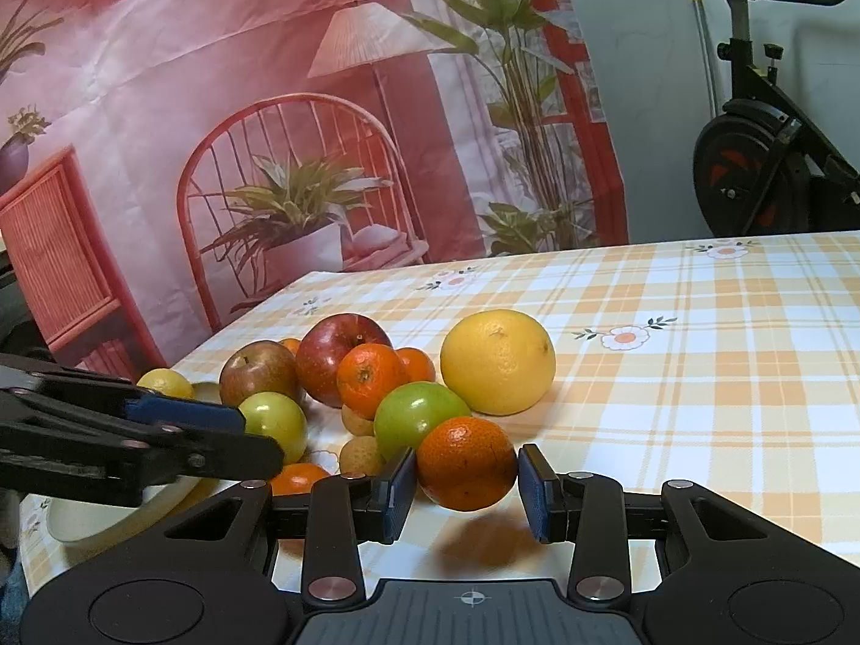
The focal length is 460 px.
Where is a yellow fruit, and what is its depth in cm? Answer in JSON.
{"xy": [496, 355], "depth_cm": 21.4}
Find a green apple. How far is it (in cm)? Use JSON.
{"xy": [415, 407], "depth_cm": 20.3}
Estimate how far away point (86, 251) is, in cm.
54.7
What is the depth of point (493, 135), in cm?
82.2
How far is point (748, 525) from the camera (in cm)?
6.7
